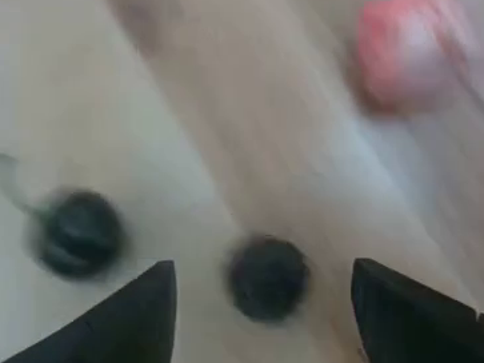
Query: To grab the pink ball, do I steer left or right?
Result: Pretty sure it's right.
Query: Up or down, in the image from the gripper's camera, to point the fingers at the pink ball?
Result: Camera frame says up.
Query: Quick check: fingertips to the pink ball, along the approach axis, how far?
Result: The pink ball: 0.6 inches.
